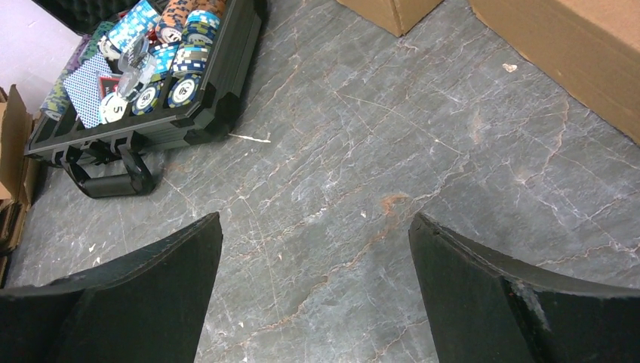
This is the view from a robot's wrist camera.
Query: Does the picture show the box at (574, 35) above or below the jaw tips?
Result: above
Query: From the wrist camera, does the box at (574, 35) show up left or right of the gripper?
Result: right
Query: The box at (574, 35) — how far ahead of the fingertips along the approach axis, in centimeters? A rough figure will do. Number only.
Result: 9
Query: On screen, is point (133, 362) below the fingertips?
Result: yes
